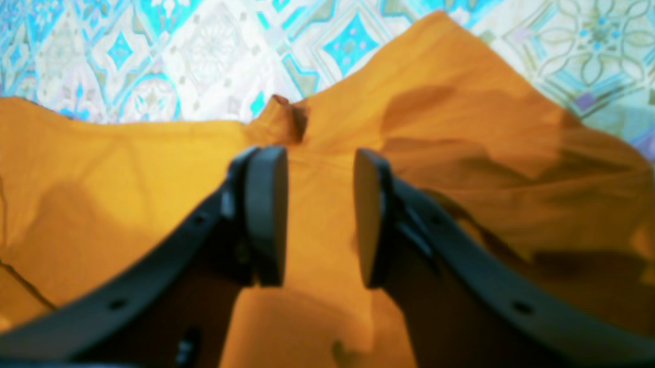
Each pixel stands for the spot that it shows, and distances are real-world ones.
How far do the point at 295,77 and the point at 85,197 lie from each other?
245mm

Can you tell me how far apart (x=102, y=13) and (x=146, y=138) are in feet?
0.543

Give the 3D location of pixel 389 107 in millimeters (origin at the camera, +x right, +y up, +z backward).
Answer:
(35, 43, -190)

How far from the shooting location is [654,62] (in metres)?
0.147

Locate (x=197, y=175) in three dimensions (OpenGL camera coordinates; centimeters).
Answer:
(-10.1, 0.6, -25.1)

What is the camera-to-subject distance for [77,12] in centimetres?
35.4

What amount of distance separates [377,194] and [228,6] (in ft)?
0.774

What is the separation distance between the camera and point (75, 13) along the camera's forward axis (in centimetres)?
35.6

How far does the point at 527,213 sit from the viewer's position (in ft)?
0.512

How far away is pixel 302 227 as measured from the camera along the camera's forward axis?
20.7 centimetres

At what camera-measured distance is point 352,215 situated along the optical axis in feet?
0.638

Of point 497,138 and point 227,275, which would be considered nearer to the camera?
point 227,275

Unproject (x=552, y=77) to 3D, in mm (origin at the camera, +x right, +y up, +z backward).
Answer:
(106, 50, -161)

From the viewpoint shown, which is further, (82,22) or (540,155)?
(82,22)

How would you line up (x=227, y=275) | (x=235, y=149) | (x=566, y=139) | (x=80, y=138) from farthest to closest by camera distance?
(x=80, y=138) → (x=235, y=149) → (x=566, y=139) → (x=227, y=275)

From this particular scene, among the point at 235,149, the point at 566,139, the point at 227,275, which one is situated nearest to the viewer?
the point at 227,275

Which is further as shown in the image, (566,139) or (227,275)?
(566,139)

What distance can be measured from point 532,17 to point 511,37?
13 millimetres

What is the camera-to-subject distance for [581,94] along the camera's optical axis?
6.15 inches

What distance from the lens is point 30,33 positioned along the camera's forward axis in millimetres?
398

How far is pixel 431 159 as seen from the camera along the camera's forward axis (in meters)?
0.178

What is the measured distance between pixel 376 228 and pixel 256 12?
8.47 inches

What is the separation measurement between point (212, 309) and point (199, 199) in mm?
182
